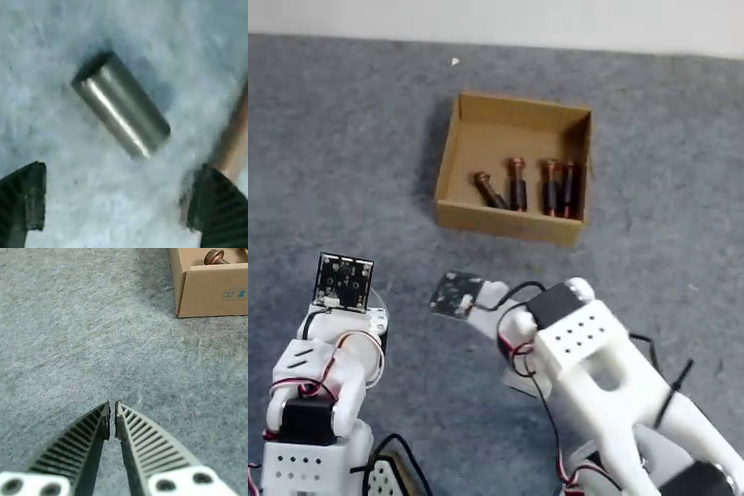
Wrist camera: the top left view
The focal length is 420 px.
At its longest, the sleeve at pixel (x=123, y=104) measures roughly 1.5 inches.
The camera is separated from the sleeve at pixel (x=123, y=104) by 5.3 inches.
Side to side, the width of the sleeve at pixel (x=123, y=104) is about 0.7 inches.
